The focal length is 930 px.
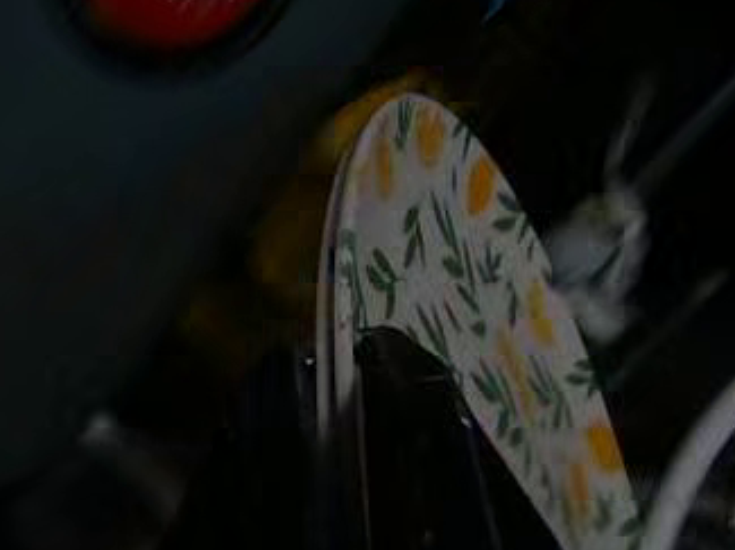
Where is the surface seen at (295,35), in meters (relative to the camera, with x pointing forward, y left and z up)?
(0.169, 0.014, 0.045)

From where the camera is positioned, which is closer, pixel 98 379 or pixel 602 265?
pixel 98 379

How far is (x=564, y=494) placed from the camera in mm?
230

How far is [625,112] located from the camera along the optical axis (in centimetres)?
43.3

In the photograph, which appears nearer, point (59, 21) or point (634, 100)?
point (59, 21)

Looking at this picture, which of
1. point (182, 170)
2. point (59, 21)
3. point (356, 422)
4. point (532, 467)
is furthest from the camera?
point (532, 467)

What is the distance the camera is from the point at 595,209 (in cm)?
42.4

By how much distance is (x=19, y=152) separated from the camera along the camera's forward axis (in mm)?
170

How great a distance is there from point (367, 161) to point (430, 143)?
3.8cm

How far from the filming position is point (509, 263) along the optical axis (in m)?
0.225

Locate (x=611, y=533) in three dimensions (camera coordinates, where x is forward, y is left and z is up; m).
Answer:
(0.238, -0.061, -0.065)

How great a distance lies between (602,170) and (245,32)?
29.9 cm

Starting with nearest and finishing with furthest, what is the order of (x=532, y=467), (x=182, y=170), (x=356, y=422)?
(x=356, y=422), (x=182, y=170), (x=532, y=467)

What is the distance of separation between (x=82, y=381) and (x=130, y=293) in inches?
1.36

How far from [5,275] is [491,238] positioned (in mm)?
111

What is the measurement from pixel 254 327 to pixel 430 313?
0.172 m

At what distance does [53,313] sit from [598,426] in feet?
0.464

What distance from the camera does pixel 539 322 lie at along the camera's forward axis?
0.770 ft

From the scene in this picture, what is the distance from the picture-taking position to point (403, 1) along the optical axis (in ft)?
0.611

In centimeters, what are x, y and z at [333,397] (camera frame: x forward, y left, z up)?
(9.9, 0.4, -1.3)

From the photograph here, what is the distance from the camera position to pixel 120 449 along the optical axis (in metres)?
0.302

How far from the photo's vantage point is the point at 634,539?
0.243 meters

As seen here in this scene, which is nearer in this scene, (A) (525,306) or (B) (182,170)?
(B) (182,170)
